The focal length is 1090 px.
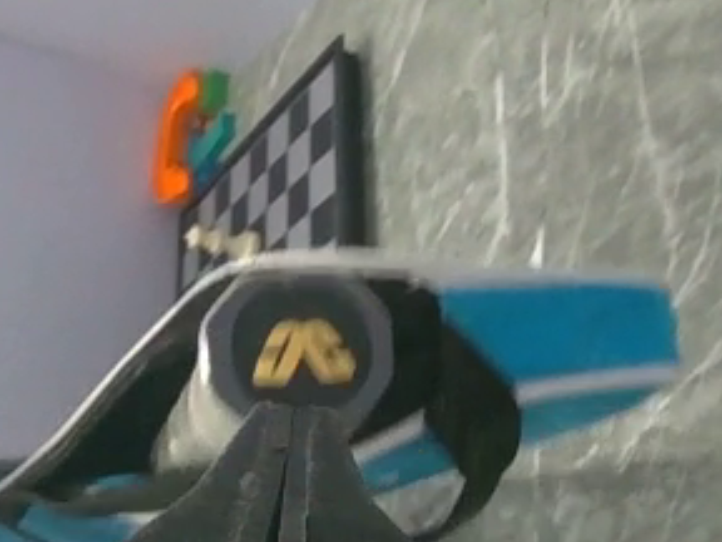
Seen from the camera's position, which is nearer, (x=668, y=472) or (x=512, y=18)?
(x=668, y=472)

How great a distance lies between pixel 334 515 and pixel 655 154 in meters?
0.44

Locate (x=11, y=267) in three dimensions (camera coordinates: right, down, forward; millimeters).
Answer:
(-319, -3, 981)

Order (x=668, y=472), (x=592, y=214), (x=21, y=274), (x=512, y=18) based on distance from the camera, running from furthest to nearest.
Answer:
(x=21, y=274) > (x=512, y=18) > (x=592, y=214) > (x=668, y=472)

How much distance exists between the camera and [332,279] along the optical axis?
158mm

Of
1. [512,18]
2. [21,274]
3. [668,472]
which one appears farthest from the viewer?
[21,274]

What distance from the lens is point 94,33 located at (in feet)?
3.29

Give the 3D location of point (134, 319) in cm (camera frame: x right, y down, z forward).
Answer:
(-21.7, 4.7, 103.0)

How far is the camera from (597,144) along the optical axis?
0.55 m

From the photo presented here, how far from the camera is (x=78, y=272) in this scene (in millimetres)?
1012

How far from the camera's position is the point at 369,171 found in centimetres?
75.4

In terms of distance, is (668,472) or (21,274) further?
(21,274)

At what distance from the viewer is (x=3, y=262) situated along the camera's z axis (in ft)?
3.21

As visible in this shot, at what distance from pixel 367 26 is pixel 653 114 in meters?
0.33

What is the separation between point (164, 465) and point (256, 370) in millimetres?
128

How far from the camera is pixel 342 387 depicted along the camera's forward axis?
15.5 centimetres

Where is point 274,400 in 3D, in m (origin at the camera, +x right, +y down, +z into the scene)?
(-0.012, 0.018, 0.152)

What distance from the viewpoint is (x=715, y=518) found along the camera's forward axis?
0.44m

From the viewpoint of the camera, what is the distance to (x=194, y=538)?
9.2 cm

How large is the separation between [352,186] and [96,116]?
41.0 cm

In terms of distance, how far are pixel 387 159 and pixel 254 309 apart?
1.933 ft

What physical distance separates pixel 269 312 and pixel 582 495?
0.39 meters

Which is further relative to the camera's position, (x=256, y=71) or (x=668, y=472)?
(x=256, y=71)
